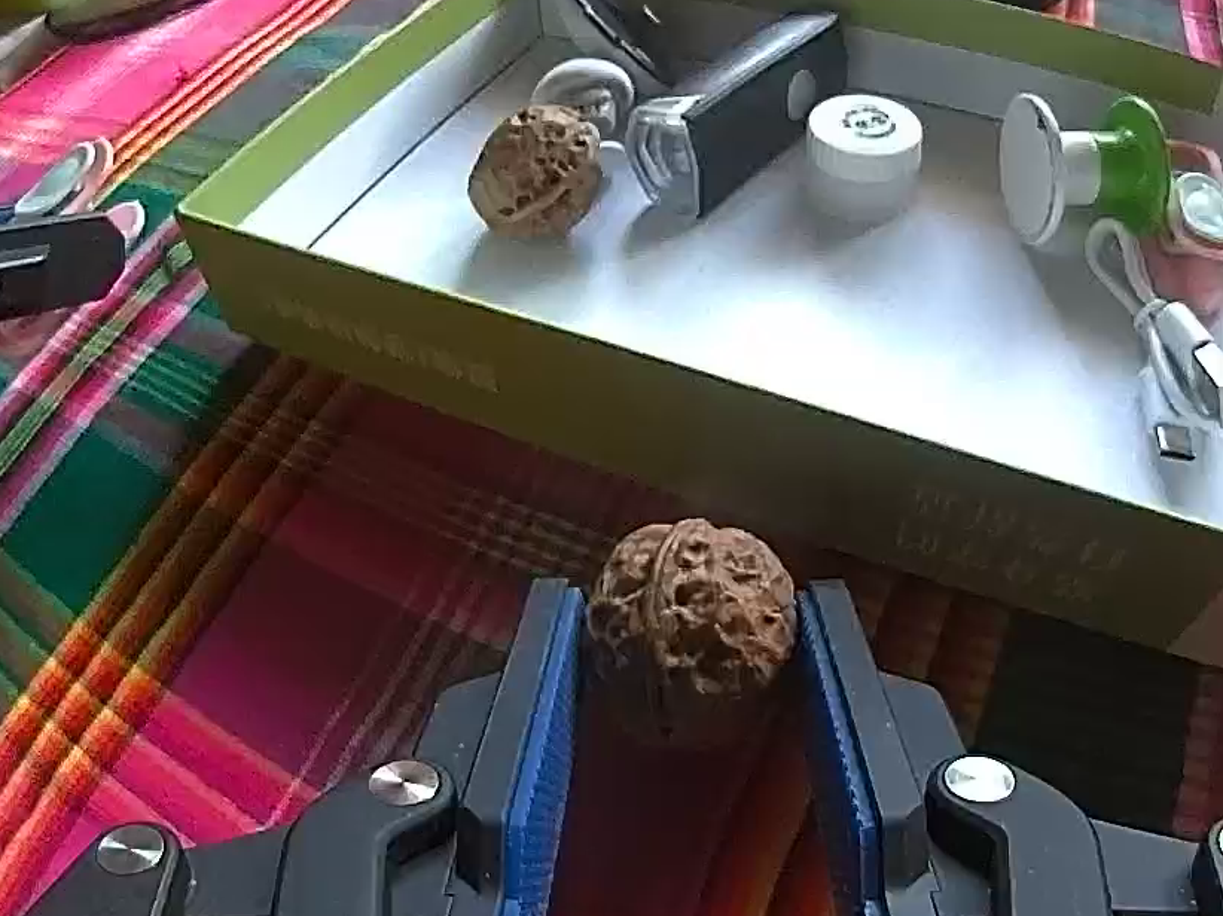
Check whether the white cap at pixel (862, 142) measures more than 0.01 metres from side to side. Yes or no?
yes

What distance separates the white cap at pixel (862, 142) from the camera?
Close to 19.7 centimetres.

